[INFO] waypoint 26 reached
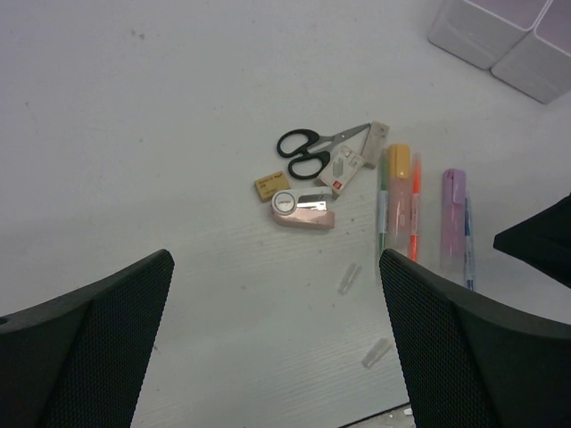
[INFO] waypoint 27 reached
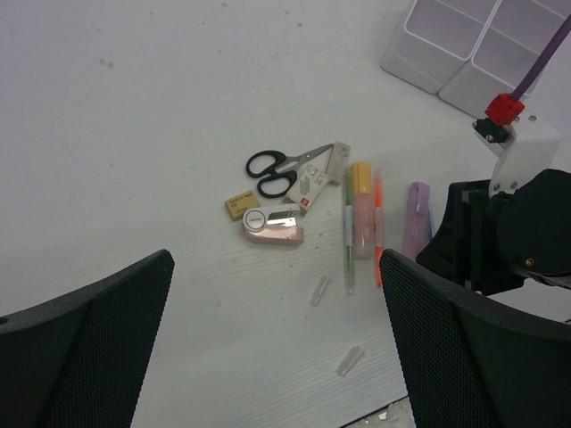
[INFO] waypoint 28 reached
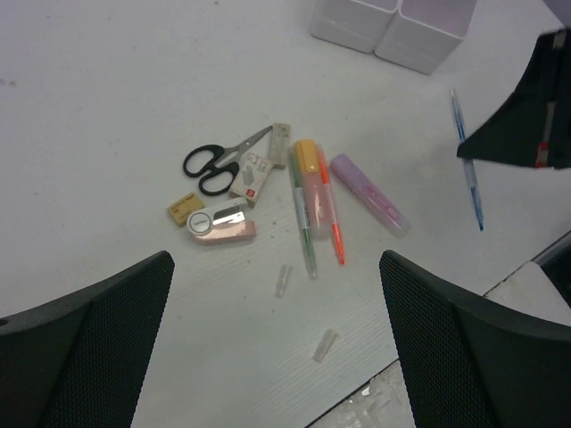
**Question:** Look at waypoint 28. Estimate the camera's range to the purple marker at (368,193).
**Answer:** The purple marker at (368,193) lies at roughly 39.6 cm from the camera.

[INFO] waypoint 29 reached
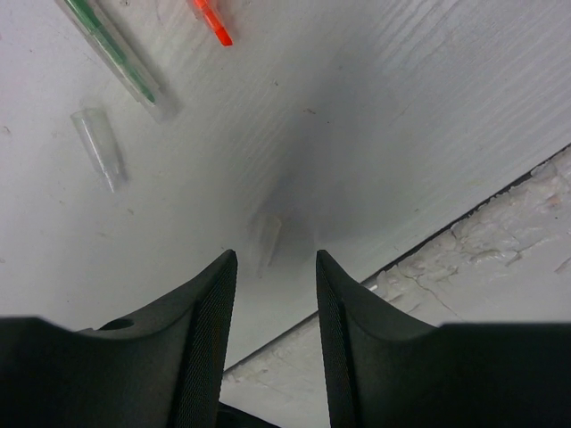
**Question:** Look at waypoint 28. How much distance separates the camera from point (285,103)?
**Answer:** Point (285,103) has a depth from the camera of 42.9 cm.

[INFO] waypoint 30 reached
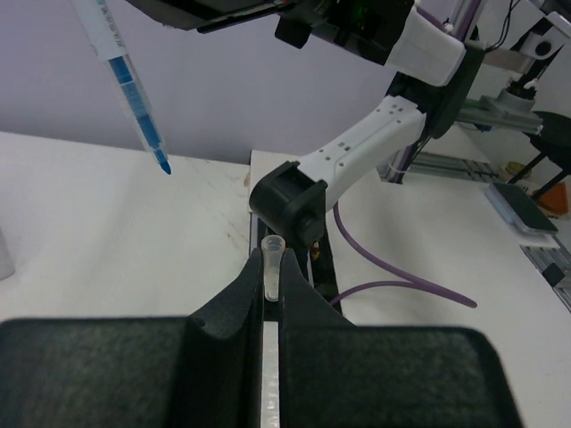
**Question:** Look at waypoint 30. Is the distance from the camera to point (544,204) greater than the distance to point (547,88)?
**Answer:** yes

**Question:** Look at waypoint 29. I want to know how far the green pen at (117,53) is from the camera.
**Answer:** The green pen at (117,53) sits 11.6 cm from the camera.

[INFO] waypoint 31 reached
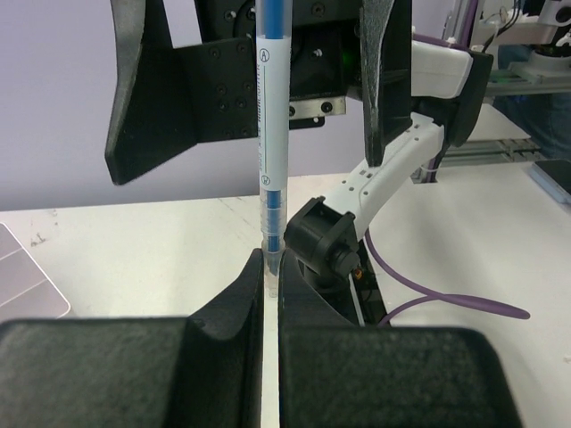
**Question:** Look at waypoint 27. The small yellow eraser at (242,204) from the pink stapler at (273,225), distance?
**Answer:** Between the small yellow eraser at (242,204) and the pink stapler at (273,225), the distance is 4.2 cm.

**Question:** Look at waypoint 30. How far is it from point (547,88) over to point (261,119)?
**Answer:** A straight line from point (547,88) to point (261,119) would be 201.1 cm long.

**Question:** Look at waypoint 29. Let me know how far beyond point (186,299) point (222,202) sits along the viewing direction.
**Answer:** Relative to point (186,299), point (222,202) is further back by 5.7 cm.

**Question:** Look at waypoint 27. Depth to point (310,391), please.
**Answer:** As far as I can tell, point (310,391) is 33.9 cm from the camera.

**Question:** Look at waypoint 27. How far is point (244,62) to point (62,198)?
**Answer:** The distance of point (244,62) from point (62,198) is about 27.2 cm.

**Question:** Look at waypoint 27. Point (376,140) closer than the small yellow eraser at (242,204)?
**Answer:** no

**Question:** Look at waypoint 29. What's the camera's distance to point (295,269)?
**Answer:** Point (295,269) has a depth from the camera of 17.0 cm.

